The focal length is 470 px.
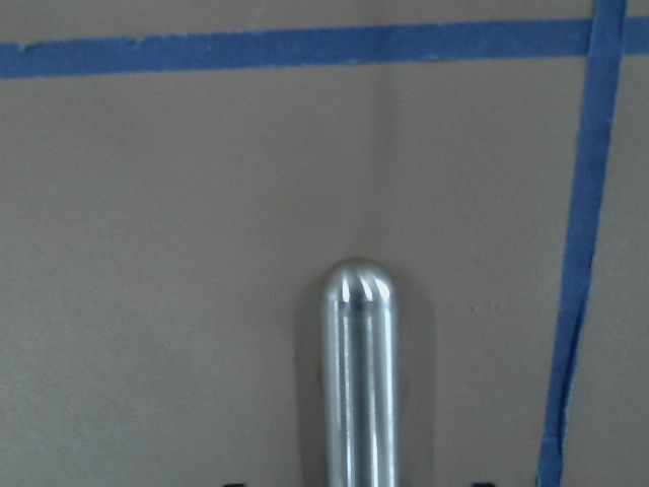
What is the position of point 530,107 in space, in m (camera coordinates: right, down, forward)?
(0.070, -0.047, 0.160)

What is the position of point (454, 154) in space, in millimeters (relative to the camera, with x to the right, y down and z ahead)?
(45, -32, 164)

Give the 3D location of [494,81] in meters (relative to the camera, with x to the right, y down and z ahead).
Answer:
(0.057, -0.055, 0.158)

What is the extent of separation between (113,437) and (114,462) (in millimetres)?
11

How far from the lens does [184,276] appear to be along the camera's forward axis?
0.567 feet

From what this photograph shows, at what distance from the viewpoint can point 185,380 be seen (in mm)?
181

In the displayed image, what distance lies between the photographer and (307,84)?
0.159 meters

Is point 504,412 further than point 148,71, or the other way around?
point 504,412

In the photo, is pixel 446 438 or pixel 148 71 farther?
pixel 446 438

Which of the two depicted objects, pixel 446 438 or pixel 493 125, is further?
pixel 446 438

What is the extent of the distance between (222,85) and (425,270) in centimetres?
9.6

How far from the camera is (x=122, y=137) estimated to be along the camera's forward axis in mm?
164

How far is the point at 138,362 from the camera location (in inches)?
7.09

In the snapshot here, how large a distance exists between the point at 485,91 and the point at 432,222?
4.7 cm

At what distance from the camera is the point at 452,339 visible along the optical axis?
17.6 cm

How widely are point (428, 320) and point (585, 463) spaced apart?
0.298ft

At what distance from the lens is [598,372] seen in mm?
181

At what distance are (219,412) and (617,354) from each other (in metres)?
0.155

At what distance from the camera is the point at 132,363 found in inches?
7.09

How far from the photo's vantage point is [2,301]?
18.0cm
